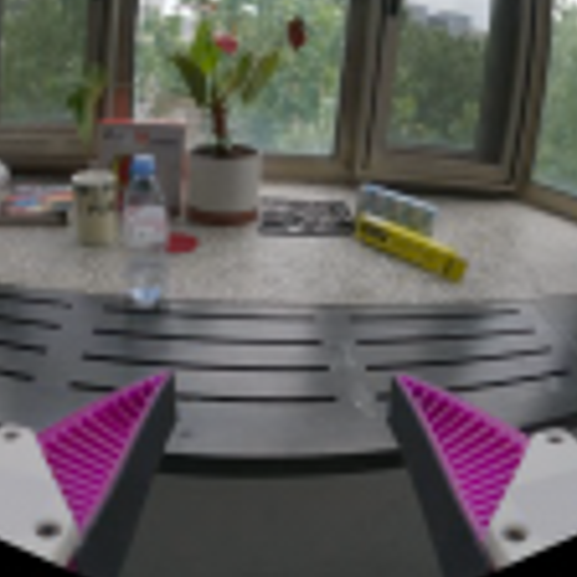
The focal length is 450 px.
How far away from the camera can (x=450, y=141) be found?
1348 millimetres

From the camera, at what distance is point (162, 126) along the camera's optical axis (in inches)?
36.67

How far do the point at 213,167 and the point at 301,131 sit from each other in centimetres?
50.0

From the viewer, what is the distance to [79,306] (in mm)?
636

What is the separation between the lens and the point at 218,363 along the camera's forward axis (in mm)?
570

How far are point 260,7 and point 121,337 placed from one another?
1.02 m

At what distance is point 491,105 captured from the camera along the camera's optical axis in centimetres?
129.1

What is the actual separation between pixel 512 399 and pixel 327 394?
24.6cm

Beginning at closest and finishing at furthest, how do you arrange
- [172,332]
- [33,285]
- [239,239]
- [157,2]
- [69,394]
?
[69,394], [172,332], [33,285], [239,239], [157,2]

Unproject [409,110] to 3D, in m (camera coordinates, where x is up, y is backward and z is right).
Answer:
(0.539, -1.282, 0.380)

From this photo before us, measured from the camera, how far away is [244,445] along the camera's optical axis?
45.0 cm

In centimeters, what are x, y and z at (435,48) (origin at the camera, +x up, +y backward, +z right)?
(71.7, -118.8, 45.9)

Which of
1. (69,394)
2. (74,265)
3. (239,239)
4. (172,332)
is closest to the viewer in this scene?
(69,394)

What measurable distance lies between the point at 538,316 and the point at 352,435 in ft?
1.50

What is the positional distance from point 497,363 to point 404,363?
0.472 feet

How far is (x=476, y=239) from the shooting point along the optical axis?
104.1 centimetres

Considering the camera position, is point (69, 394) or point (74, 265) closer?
point (69, 394)

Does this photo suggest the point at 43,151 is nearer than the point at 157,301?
No

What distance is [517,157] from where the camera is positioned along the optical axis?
4.357 ft

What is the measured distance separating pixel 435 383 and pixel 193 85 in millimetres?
748

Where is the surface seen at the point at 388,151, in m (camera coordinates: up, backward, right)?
(0.409, -1.305, 0.309)

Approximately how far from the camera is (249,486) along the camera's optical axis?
78.2 cm

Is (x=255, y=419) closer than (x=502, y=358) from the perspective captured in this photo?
Yes
